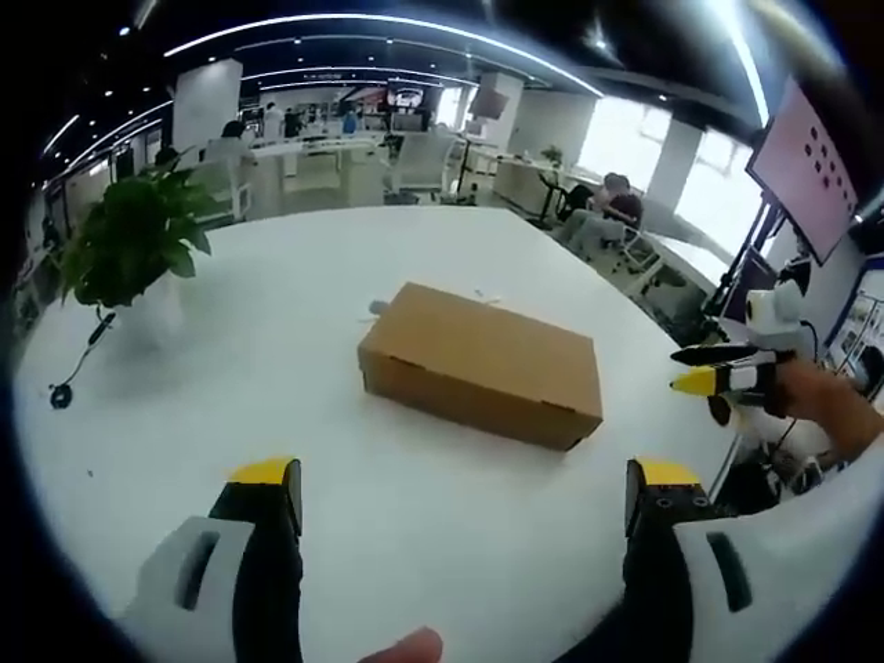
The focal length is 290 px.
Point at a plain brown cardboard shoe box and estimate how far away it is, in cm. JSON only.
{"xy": [484, 366], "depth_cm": 33.1}
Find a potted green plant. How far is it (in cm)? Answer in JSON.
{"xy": [554, 155], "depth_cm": 402.9}
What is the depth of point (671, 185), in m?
3.468
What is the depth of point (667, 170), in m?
3.433
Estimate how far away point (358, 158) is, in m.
2.399
